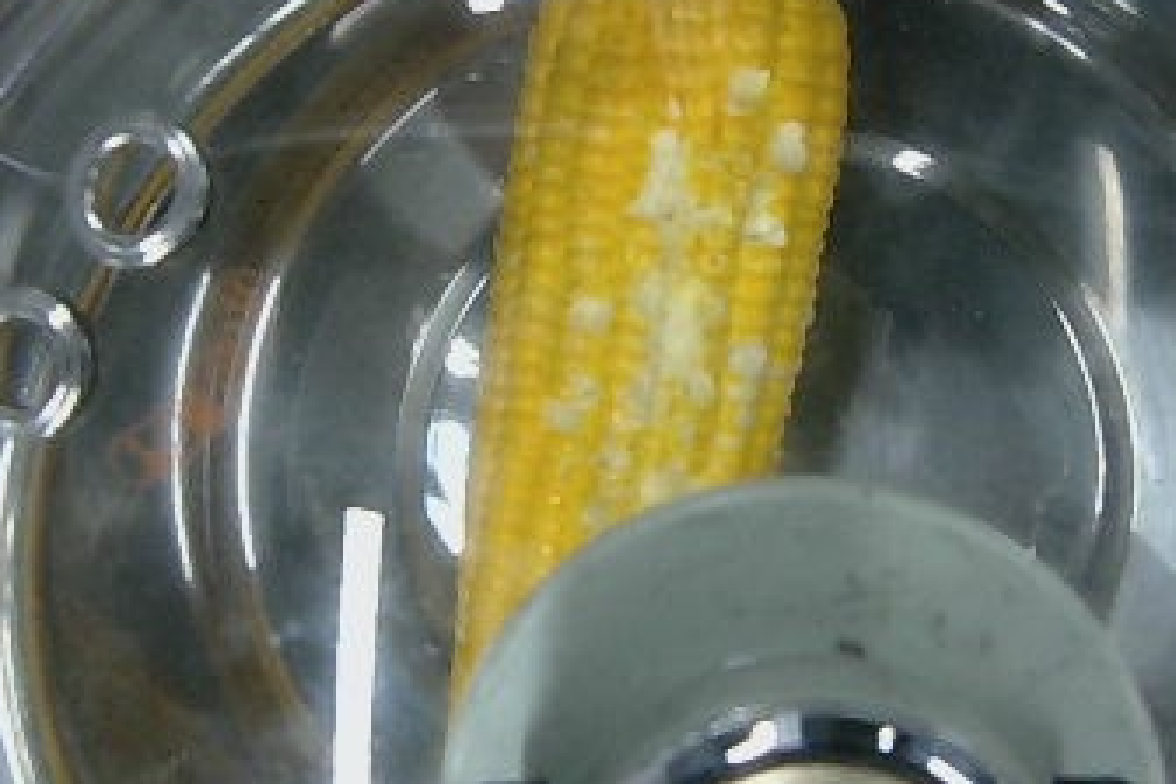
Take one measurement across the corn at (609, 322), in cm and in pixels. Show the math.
Physical size ~ 4.8 cm
Endpoints: (491, 302), (801, 357)
Size in pixels = sqrt((801 - 491)**2 + (357 - 302)**2) = 315 px
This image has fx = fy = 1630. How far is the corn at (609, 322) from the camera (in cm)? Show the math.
Depth = focal length * physical size / size in pixels = 1630 * 4.8 / 315 = 24.8 cm
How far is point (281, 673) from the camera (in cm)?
26.4
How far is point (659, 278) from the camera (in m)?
0.237
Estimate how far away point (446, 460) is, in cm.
28.0
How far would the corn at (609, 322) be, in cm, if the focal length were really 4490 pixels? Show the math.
Depth = focal length * physical size / size in pixels = 4490 * 4.8 / 315 = 68.4 cm
